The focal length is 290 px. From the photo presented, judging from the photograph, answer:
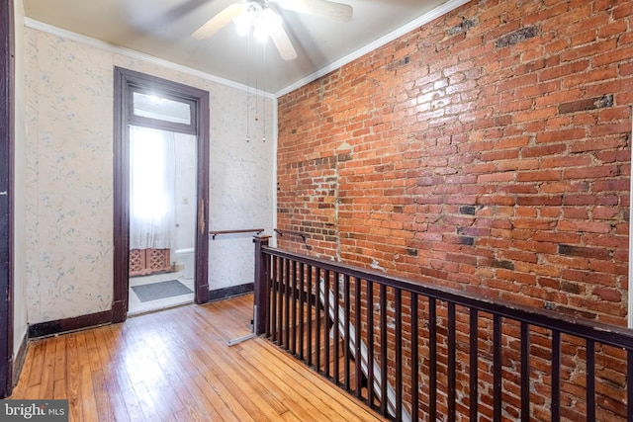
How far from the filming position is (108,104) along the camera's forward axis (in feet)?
9.10

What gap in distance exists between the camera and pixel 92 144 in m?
2.70

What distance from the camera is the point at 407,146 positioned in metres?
2.48

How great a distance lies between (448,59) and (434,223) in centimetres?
124

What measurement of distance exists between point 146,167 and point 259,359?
3852 millimetres

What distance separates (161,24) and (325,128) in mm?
1745

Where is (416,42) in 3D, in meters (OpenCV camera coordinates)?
(0.82, -1.39, 2.41)

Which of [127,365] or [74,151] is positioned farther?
[74,151]

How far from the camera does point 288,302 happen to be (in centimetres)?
232

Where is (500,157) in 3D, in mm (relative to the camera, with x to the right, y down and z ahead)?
(1220, -353, 1944)

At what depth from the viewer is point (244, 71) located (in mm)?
3365

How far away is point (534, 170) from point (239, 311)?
2893 mm

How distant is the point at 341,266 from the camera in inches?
73.4

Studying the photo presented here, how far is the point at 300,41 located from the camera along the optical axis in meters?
2.71

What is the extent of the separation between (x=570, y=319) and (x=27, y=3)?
3815 millimetres

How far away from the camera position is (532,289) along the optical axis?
5.97ft

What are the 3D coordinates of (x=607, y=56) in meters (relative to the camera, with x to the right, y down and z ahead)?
(1.56, -0.83, 1.57)

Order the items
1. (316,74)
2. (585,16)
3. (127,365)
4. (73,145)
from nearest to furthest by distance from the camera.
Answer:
(585,16) < (127,365) < (73,145) < (316,74)

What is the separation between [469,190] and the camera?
2.10 metres

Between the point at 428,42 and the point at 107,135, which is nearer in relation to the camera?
the point at 428,42

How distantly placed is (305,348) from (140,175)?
3.79 m

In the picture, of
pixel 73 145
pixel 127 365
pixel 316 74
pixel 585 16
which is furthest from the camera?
pixel 316 74

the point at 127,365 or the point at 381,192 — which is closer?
the point at 127,365
